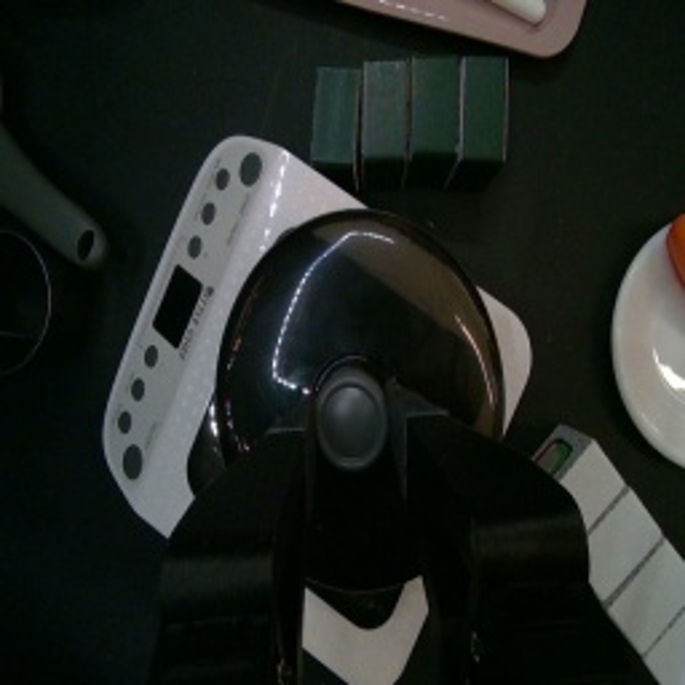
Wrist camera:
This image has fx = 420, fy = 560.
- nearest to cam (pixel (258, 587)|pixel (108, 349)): Pixel (258, 587)
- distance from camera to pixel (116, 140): 26.2cm
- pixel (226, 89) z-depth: 25.5cm
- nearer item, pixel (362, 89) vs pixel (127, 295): Pixel (362, 89)
